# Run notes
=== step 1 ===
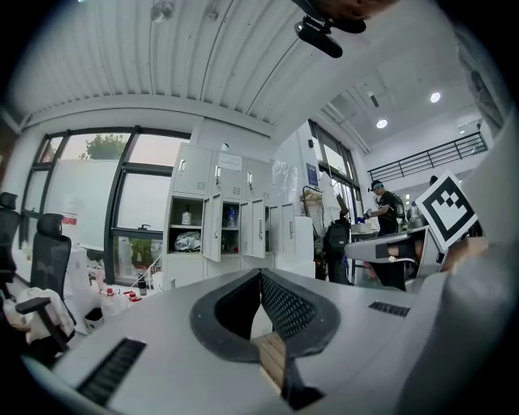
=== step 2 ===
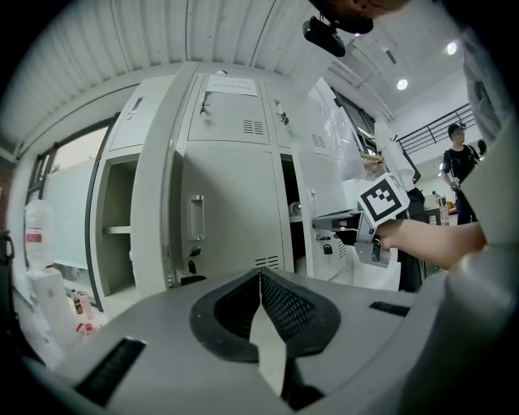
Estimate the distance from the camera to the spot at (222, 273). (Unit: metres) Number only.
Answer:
0.27
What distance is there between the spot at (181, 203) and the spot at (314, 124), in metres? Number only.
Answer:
0.64
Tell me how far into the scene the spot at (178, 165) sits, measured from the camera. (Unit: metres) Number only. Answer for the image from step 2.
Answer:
0.28
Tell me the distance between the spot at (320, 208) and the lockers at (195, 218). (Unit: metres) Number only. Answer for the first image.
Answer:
1.81
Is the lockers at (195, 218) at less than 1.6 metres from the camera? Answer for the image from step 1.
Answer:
Yes.
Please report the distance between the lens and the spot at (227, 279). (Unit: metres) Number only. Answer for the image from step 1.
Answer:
0.09
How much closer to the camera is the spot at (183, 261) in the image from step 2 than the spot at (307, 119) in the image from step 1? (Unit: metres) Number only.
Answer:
1.26
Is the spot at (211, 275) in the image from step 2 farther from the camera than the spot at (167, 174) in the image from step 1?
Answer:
No.
